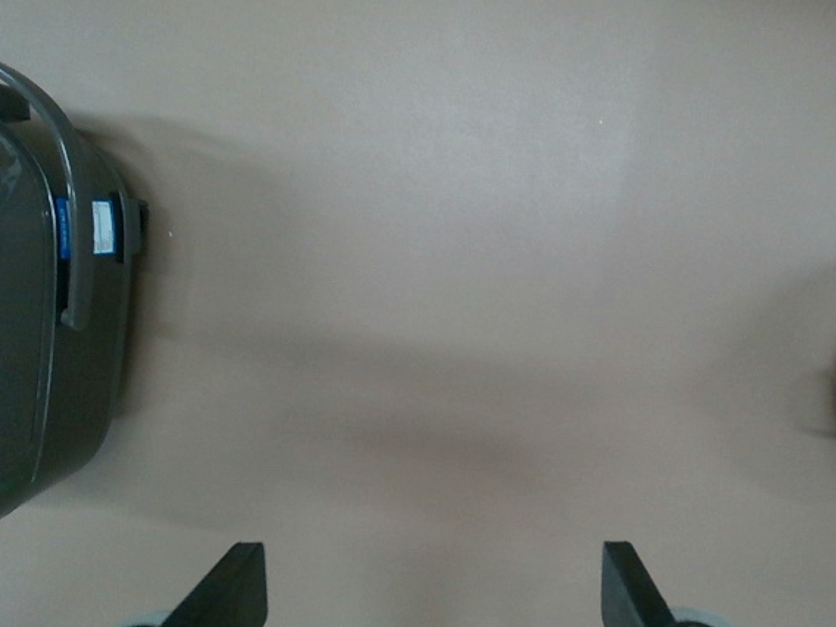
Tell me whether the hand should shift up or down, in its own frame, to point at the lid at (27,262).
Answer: Up.
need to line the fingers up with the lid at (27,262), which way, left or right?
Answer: Left.
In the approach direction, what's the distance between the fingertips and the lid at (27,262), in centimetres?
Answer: 26 cm.
